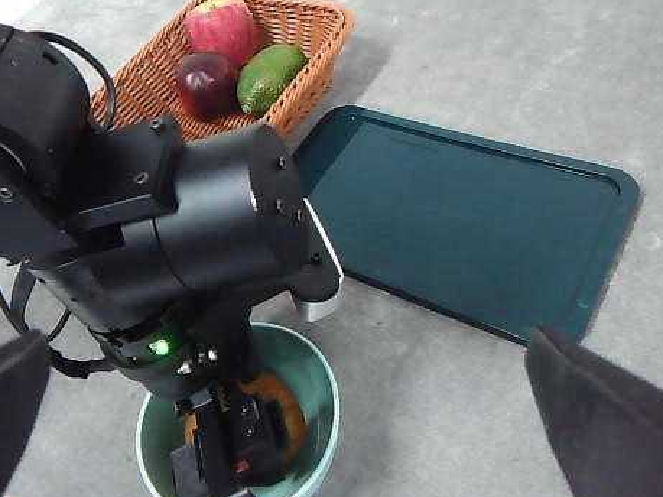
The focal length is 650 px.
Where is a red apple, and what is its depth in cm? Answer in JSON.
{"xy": [220, 23], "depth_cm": 62.8}
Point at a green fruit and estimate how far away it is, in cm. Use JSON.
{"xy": [273, 67], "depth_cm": 58.3}
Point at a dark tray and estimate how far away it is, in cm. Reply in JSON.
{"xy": [499, 236], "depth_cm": 47.7}
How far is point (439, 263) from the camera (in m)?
0.474
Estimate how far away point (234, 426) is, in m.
0.323
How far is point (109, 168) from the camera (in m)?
0.256
